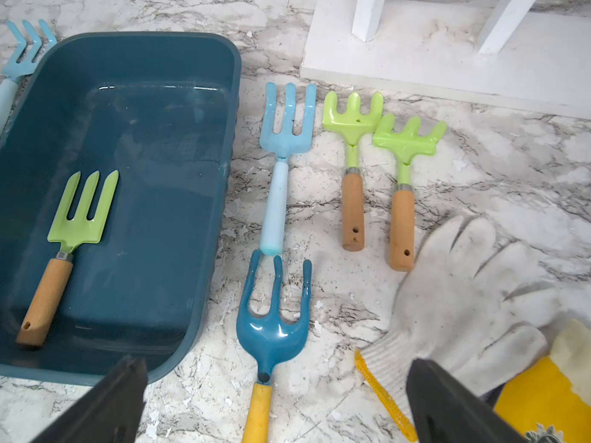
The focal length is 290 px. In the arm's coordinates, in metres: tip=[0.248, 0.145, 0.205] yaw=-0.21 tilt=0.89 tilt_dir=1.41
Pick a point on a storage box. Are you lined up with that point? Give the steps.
Storage box: at (144, 161)
Spot straight below the gripper: (281, 364)
Offset right in the picture ≈ -0.169 m
Offset up in the picture ≈ 0.211 m
Picture right, in the arm's axes = (cos(yaw), sin(yaw)) = (cos(-0.21), sin(-0.21)) = (0.978, -0.208)
Picture up, in the arm's axes = (-sin(yaw), cos(yaw)) = (0.208, 0.978)
Move = offset right × picture right + offset up × picture up = -0.169 × (0.978, -0.208) + 0.211 × (0.208, 0.978) = (-0.121, 0.242) m
Goal = tip + move = (0.248, 0.145) + (-0.121, 0.242) = (0.127, 0.387) m
Distance to move = √((-0.121)² + 0.242²) = 0.271 m
Lined up (within 0.02 m)? 0.271 ≥ 0.02, so no
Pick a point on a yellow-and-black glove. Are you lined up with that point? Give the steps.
Yellow-and-black glove: at (576, 409)
Spot straight below the gripper: (281, 364)
Offset right in the picture ≈ 0.236 m
Offset up in the picture ≈ -0.027 m
Picture right, in the arm's axes = (cos(yaw), sin(yaw)) = (cos(-0.21), sin(-0.21)) = (0.978, -0.208)
Picture up, in the arm's axes = (-sin(yaw), cos(yaw)) = (0.208, 0.978)
Move = offset right × picture right + offset up × picture up = 0.236 × (0.978, -0.208) + (-0.027) × (0.208, 0.978) = (0.225, -0.075) m
Goal = tip + move = (0.248, 0.145) + (0.225, -0.075) = (0.473, 0.070) m
Distance to move = √(0.225² + (-0.075)²) = 0.237 m
Lined up (within 0.02 m)? 0.237 ≥ 0.02, so no
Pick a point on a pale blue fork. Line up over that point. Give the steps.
Pale blue fork: at (285, 161)
Spot straight below the gripper: (281, 364)
Offset right in the picture ≈ 0.007 m
Offset up in the picture ≈ 0.200 m
Picture right, in the arm's axes = (cos(yaw), sin(yaw)) = (cos(-0.21), sin(-0.21)) = (0.978, -0.208)
Picture up, in the arm's axes = (-sin(yaw), cos(yaw)) = (0.208, 0.978)
Move = offset right × picture right + offset up × picture up = 0.007 × (0.978, -0.208) + 0.200 × (0.208, 0.978) = (0.048, 0.194) m
Goal = tip + move = (0.248, 0.145) + (0.048, 0.194) = (0.296, 0.339) m
Distance to move = √(0.048² + 0.194²) = 0.200 m
Already lined up (within 0.02 m)? 0.200 ≥ 0.02, so no
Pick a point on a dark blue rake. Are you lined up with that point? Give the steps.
Dark blue rake: at (271, 330)
Spot straight below the gripper: (281, 364)
Offset right in the picture ≈ -0.009 m
Offset up in the picture ≈ 0.028 m
Picture right, in the arm's axes = (cos(yaw), sin(yaw)) = (cos(-0.21), sin(-0.21)) = (0.978, -0.208)
Picture up, in the arm's axes = (-sin(yaw), cos(yaw)) = (0.208, 0.978)
Move = offset right × picture right + offset up × picture up = -0.009 × (0.978, -0.208) + 0.028 × (0.208, 0.978) = (-0.003, 0.029) m
Goal = tip + move = (0.248, 0.145) + (-0.003, 0.029) = (0.245, 0.174) m
Distance to move = √((-0.003)² + 0.029²) = 0.029 m
Lined up (within 0.02 m)? 0.029 ≥ 0.02, so no
